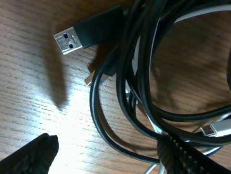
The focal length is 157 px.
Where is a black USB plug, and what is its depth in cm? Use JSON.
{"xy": [83, 35], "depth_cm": 8.8}
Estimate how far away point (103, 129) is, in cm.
11.9
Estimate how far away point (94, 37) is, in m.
0.088
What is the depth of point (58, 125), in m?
0.117
